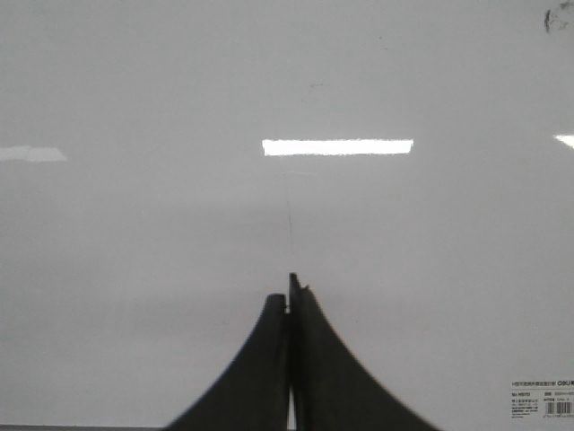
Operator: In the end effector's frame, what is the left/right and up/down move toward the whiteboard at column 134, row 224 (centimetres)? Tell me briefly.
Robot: You'd move 11.0 cm left and 5.2 cm down.
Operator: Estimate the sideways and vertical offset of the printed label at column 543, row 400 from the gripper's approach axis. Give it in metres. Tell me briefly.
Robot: It's 0.176 m right and 0.165 m down.
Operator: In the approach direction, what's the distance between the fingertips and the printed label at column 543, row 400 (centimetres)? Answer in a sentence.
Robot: Measured along the approach axis, the fingertips are short of the printed label at column 543, row 400 by 14.6 cm.
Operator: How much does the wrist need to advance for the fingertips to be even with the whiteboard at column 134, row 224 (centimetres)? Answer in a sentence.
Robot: The fingertips would come level with the whiteboard at column 134, row 224 after a forward move of 18.9 cm.
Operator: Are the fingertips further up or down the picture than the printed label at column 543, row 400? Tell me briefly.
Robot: In the picture, the fingertips appear further up.
